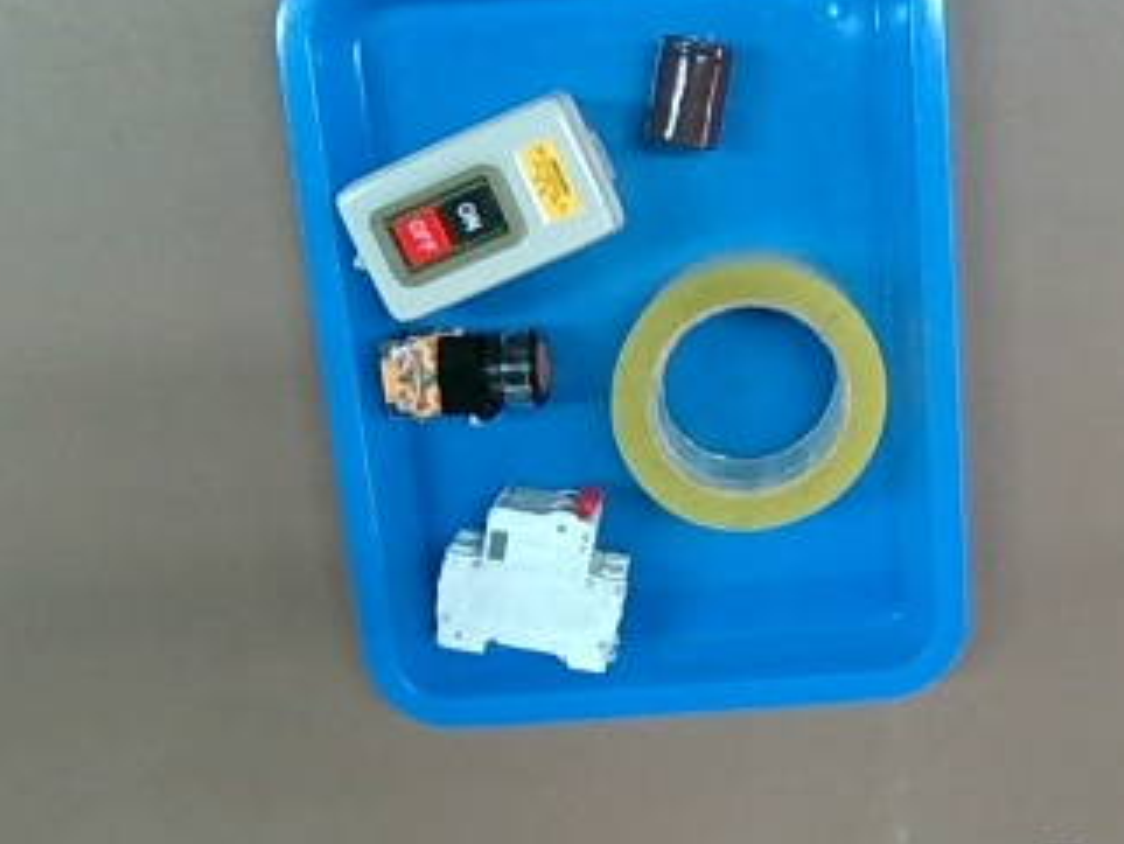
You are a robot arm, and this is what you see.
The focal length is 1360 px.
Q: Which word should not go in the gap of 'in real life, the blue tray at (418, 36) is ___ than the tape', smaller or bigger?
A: Smaller.
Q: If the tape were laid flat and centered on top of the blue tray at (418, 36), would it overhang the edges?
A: No.
